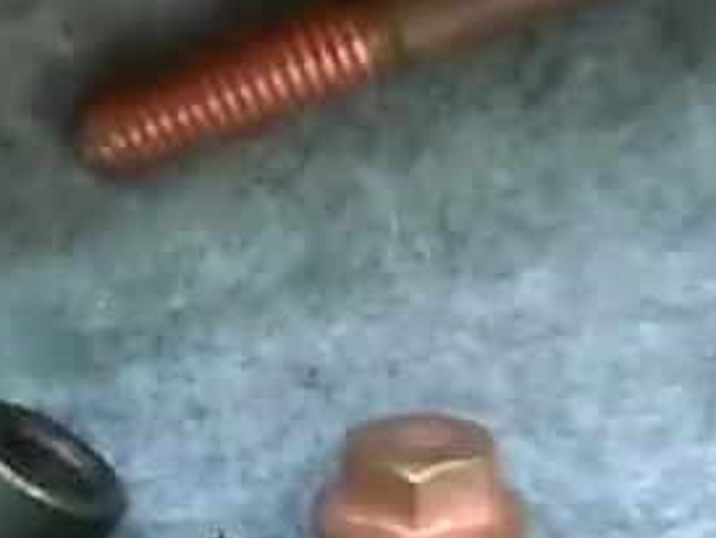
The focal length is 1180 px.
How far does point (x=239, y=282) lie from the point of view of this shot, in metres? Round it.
0.11

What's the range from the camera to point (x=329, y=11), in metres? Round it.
0.10

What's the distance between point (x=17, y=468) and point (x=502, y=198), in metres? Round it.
0.05

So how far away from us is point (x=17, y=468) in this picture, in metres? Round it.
0.10

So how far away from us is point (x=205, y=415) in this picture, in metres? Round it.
0.12

